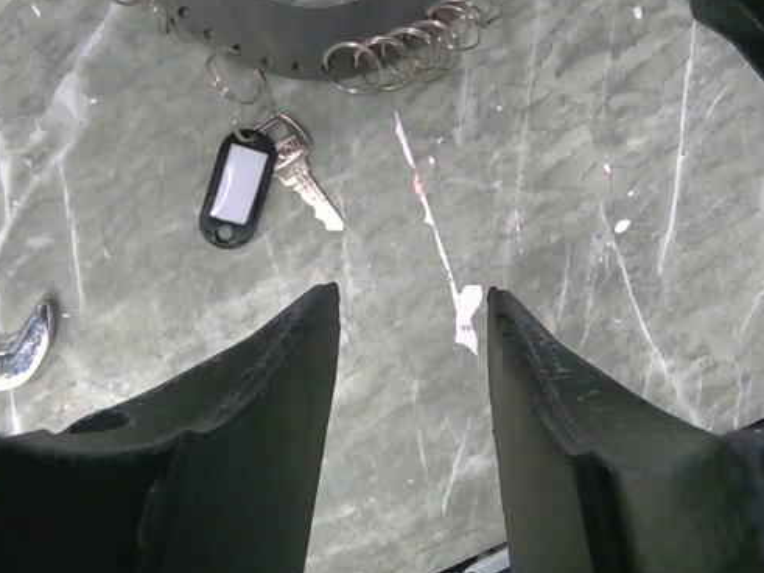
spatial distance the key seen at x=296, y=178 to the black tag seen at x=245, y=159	2.2 cm
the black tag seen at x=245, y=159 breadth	2.1 cm
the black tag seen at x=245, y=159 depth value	26.0 cm
